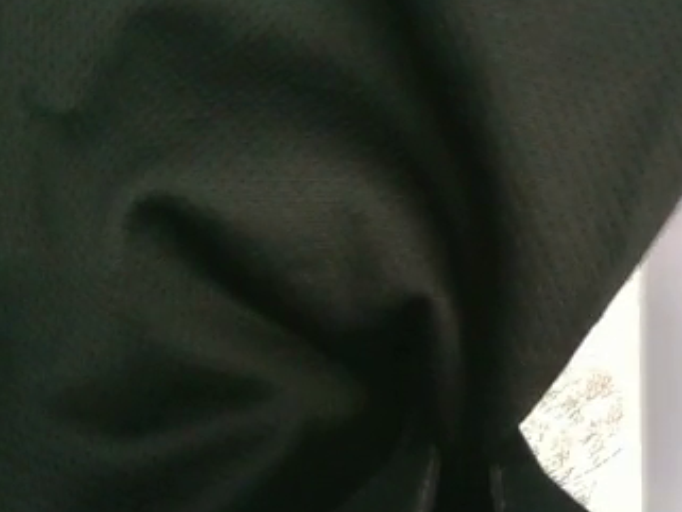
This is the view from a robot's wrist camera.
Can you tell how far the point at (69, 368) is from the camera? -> 12.3 centimeters
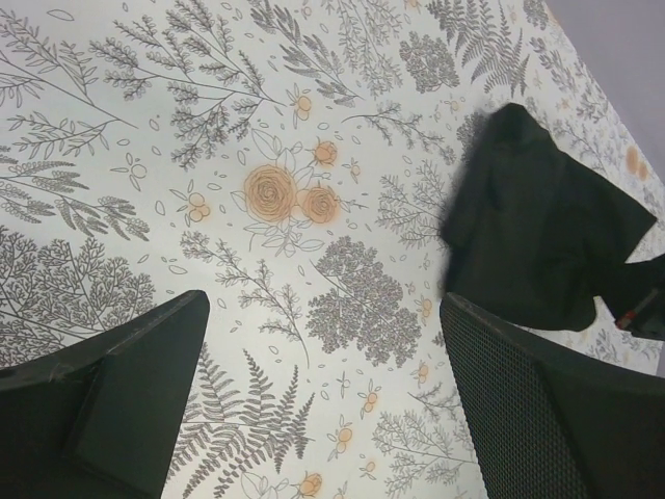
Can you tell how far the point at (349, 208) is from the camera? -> 31.8 centimeters
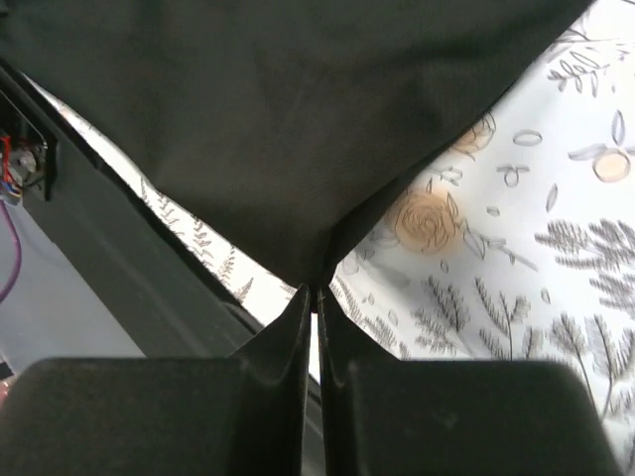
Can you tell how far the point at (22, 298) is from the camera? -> 49.2 centimeters
